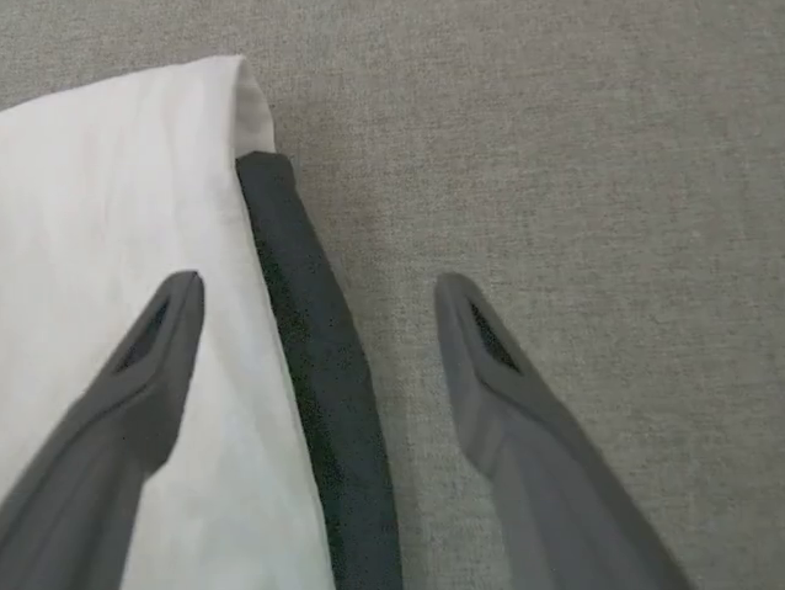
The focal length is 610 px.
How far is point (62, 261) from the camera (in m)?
0.20
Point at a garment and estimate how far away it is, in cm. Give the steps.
Position in the image: (326, 360)
Endpoints: (299, 410), (373, 393)
Apparent span = √((373 − 299)² + (410 − 393)²) = 76 px
Physical span ≈ 1.9 cm
Distance from the camera = focal length × physical span / apparent span = 610 × 1.9 / 76 = 15.2 cm
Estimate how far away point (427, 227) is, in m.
0.18
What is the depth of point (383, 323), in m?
0.18
